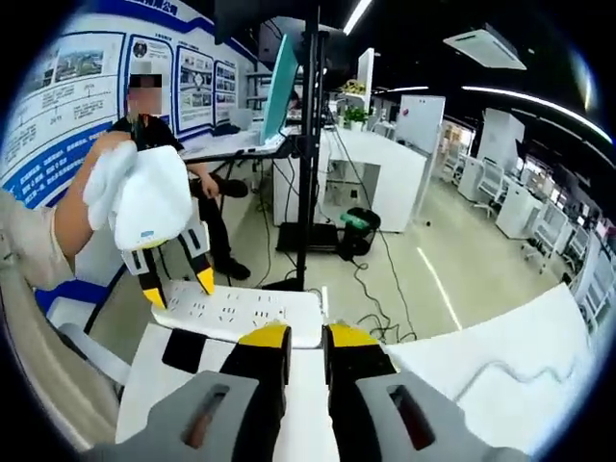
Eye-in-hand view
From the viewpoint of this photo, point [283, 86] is 0.39 meters away.
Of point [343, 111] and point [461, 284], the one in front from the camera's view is point [461, 284].
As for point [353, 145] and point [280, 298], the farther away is point [353, 145].
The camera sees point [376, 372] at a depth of 0.06 meters.
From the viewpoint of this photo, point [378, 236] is 1.75 meters away.
